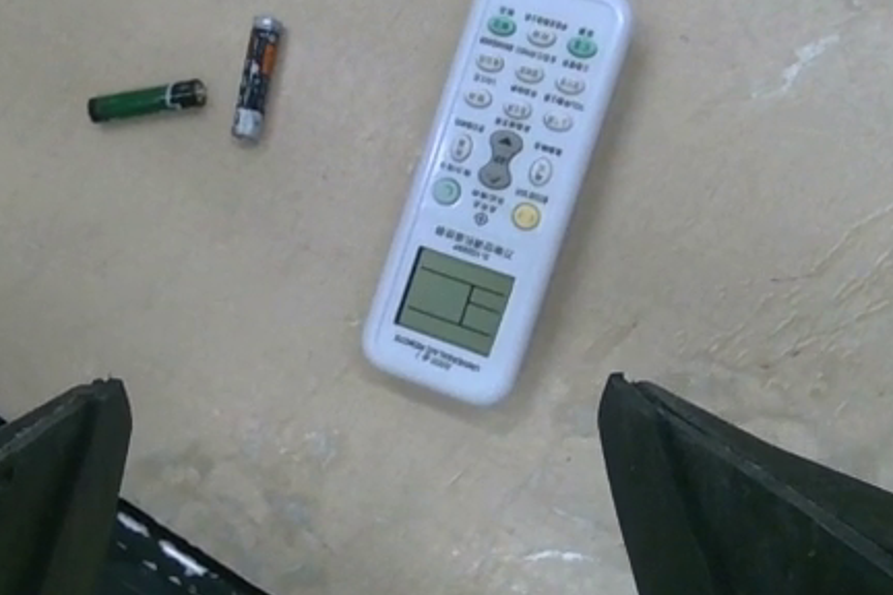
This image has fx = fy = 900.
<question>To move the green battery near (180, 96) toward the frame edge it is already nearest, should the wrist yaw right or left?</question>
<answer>Right</answer>
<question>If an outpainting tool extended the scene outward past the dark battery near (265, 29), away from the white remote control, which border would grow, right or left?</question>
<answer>Left</answer>
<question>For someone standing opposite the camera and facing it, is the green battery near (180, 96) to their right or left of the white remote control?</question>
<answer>Right</answer>
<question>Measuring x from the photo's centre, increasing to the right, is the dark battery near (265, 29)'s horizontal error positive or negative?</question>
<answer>Negative</answer>
